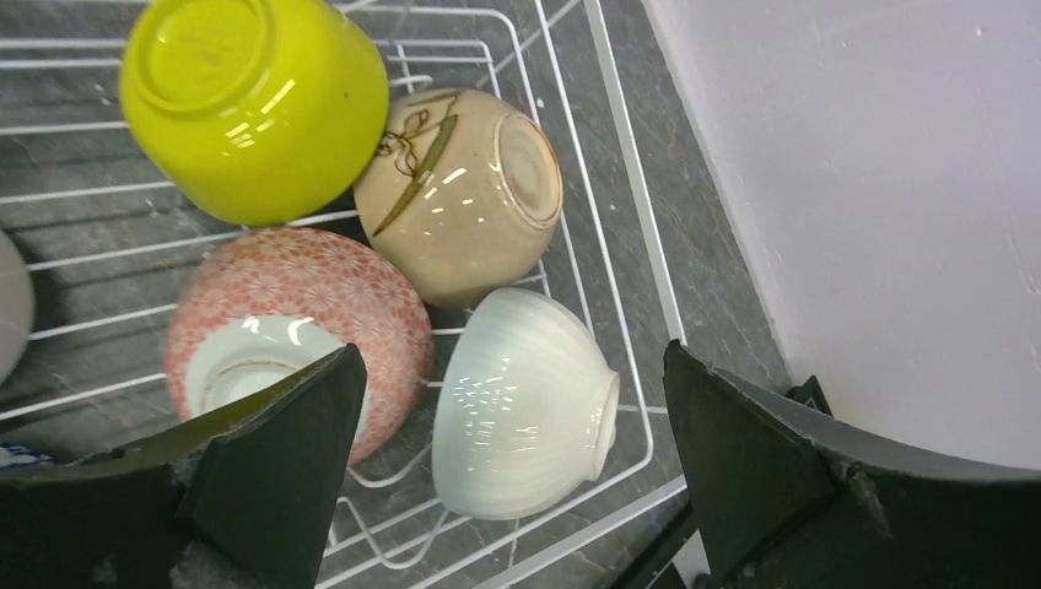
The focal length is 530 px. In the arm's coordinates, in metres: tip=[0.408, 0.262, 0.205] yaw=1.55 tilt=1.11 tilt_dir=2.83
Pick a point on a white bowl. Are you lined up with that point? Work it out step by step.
White bowl: pixel (529, 392)
Going straight down, the gripper lands at: (408, 361)
Gap right in the picture ≈ 0.048 m
Gap up in the picture ≈ -0.013 m
Picture right, in the arm's axes = (cos(yaw), sin(yaw)) = (cos(1.55), sin(1.55)) = (0.021, 1.000)
Picture up, in the arm's axes = (-sin(yaw), cos(yaw)) = (-1.000, 0.021)
Move = gap right × picture right + gap up × picture up = 0.048 × (0.021, 1.000) + (-0.013) × (-1.000, 0.021) = (0.014, 0.048) m
New position = tip + move = (0.408, 0.262) + (0.014, 0.048) = (0.422, 0.310) m
Length of the move = √(0.014² + 0.048²) = 0.050 m
Lined up (within 0.02 m)? 0.050 ≥ 0.02, so no
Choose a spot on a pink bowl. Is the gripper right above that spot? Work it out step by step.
Pink bowl: pixel (294, 293)
Going straight down, the gripper lands at: (408, 361)
Gap right in the picture ≈ -0.048 m
Gap up in the picture ≈ 0.025 m
Picture right, in the arm's axes = (cos(yaw), sin(yaw)) = (cos(1.55), sin(1.55)) = (0.021, 1.000)
Picture up, in the arm's axes = (-sin(yaw), cos(yaw)) = (-1.000, 0.021)
Move = gap right × picture right + gap up × picture up = -0.048 × (0.021, 1.000) + 0.025 × (-1.000, 0.021) = (-0.026, -0.047) m
New position = tip + move = (0.408, 0.262) + (-0.026, -0.047) = (0.382, 0.215) m
Length of the move = √((-0.026)² + (-0.047)²) = 0.054 m
Lined up (within 0.02 m)? 0.054 ≥ 0.02, so no
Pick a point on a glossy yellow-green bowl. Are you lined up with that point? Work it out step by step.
Glossy yellow-green bowl: pixel (254, 95)
Going straight down, the gripper lands at: (408, 361)
Gap right in the picture ≈ -0.066 m
Gap up in the picture ≈ 0.098 m
Picture right, in the arm's axes = (cos(yaw), sin(yaw)) = (cos(1.55), sin(1.55)) = (0.021, 1.000)
Picture up, in the arm's axes = (-sin(yaw), cos(yaw)) = (-1.000, 0.021)
Move = gap right × picture right + gap up × picture up = -0.066 × (0.021, 1.000) + 0.098 × (-1.000, 0.021) = (-0.099, -0.064) m
New position = tip + move = (0.408, 0.262) + (-0.099, -0.064) = (0.309, 0.198) m
Length of the move = √((-0.099)² + (-0.064)²) = 0.118 m
Lined up (within 0.02 m)? 0.118 ≥ 0.02, so no
